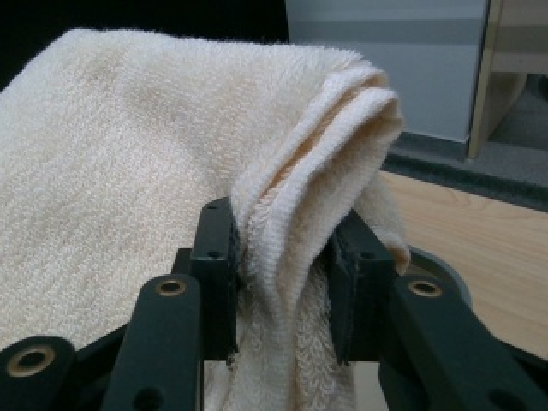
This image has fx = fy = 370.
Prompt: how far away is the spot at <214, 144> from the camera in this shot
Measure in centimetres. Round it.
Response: Looks like 10 centimetres.

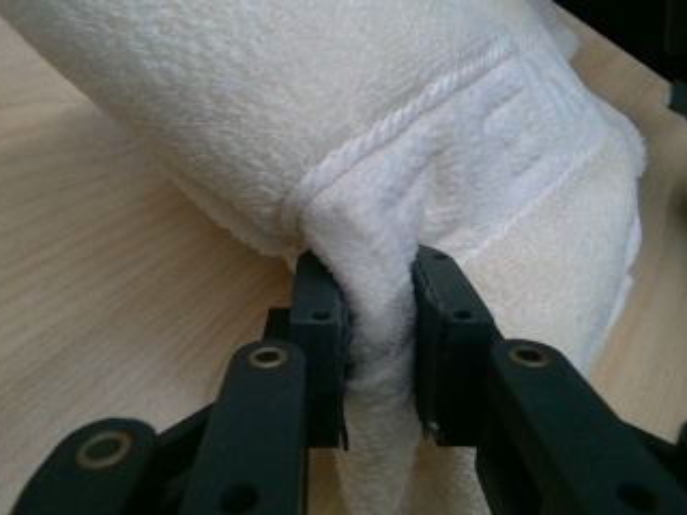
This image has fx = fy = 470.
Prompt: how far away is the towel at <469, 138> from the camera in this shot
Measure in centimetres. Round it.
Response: Looks like 13 centimetres.

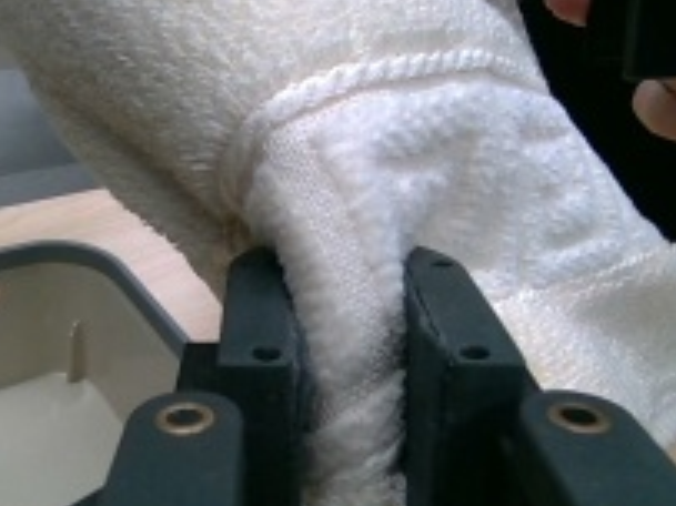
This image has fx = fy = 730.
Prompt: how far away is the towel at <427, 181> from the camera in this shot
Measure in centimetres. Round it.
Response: Looks like 11 centimetres.

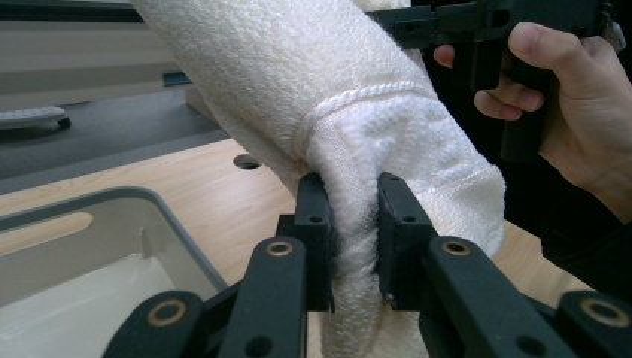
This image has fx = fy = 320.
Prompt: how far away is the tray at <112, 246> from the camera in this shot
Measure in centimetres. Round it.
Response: Looks like 33 centimetres.

